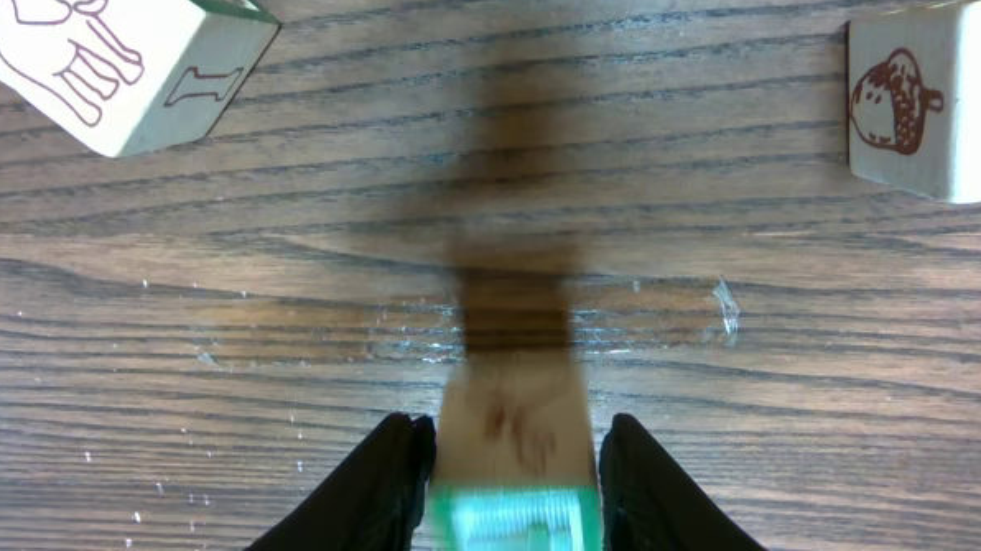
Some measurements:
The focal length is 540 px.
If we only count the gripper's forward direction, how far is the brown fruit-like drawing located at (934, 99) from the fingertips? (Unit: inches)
0.6 in
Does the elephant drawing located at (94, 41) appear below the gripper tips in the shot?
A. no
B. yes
A
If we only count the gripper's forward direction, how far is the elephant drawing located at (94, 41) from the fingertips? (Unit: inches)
0.6 in
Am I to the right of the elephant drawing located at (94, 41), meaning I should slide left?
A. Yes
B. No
A
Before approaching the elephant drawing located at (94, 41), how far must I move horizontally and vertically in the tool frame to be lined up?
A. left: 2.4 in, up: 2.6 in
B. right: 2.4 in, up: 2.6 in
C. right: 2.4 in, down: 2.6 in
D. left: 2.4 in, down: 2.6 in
A
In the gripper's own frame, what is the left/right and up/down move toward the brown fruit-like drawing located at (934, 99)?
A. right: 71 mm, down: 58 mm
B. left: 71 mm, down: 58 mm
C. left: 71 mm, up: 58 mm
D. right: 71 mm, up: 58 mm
D
